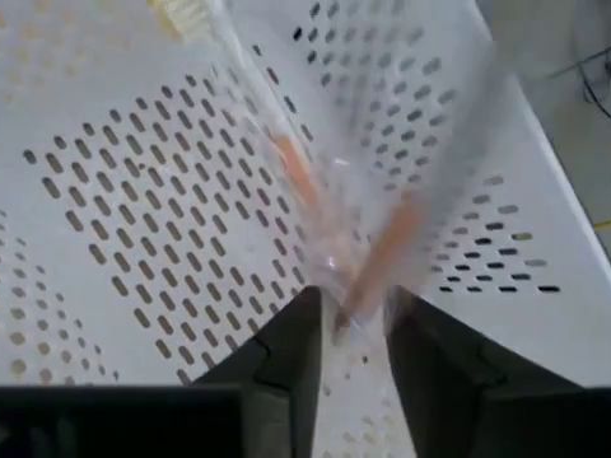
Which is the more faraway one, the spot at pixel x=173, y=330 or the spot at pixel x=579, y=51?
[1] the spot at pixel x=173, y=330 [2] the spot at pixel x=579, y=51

2

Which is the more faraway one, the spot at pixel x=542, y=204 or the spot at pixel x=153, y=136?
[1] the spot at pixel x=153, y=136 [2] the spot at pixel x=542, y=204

1

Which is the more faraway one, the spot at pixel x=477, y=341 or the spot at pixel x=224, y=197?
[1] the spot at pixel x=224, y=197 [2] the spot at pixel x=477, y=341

1

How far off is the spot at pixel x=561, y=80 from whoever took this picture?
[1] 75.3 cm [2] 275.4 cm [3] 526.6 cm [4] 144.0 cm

4

